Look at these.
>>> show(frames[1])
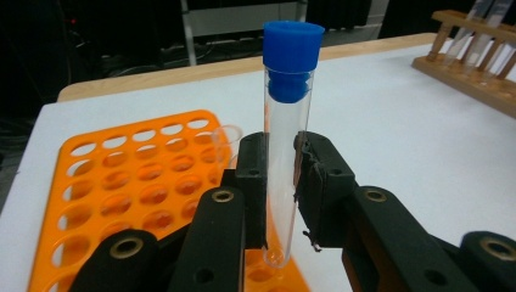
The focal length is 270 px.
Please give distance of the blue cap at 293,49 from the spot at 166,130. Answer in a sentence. From the blue cap at 293,49 to the spot at 166,130 it is 20.2 cm.
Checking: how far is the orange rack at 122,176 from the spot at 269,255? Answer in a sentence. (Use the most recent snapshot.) The distance separating the orange rack at 122,176 and the spot at 269,255 is roughly 13.1 cm.
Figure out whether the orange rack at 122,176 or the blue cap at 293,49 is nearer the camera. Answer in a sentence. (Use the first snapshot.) Weighing the blue cap at 293,49 against the orange rack at 122,176 for camera distance, the nearer is the blue cap.
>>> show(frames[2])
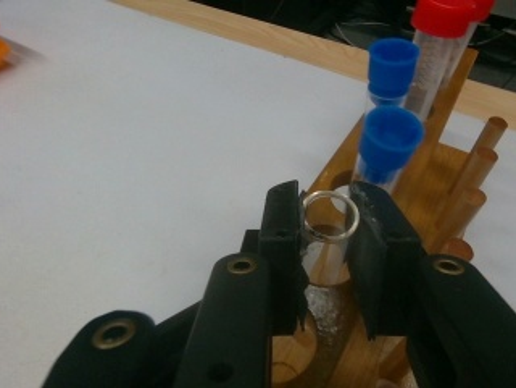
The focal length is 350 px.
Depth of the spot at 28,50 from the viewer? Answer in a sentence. From the viewpoint of this photo, the spot at 28,50 is 39.4 cm away.
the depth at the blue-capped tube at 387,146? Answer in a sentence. The range from the camera to the blue-capped tube at 387,146 is 7.6 cm.
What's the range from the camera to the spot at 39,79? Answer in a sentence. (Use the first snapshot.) The spot at 39,79 is at a depth of 111.9 cm.
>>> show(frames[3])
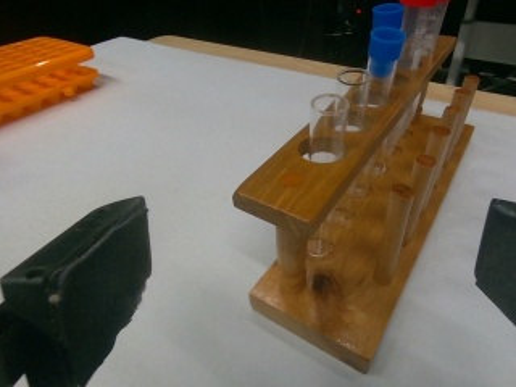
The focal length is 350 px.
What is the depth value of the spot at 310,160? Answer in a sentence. In this image, the depth of the spot at 310,160 is roughly 16.3 cm.
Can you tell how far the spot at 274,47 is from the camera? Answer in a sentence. By my estimate, the spot at 274,47 is 157.9 cm from the camera.
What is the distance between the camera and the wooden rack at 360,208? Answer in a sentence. By my estimate, the wooden rack at 360,208 is 22.6 cm from the camera.
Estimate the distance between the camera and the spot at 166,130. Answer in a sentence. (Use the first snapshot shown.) By my estimate, the spot at 166,130 is 23.7 cm from the camera.
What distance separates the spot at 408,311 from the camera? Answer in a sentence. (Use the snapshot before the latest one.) By my estimate, the spot at 408,311 is 7.3 cm from the camera.
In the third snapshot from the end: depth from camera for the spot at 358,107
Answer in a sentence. The spot at 358,107 lies at roughly 34.3 cm from the camera.
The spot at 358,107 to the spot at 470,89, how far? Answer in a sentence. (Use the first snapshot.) The Euclidean distance from the spot at 358,107 to the spot at 470,89 measures 17.1 cm.
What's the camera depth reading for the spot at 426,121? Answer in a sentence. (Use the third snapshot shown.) The image puts the spot at 426,121 at a depth of 30.3 cm.
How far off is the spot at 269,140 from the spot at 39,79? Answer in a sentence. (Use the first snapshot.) The estimated distance from the spot at 269,140 to the spot at 39,79 is 143.2 cm.
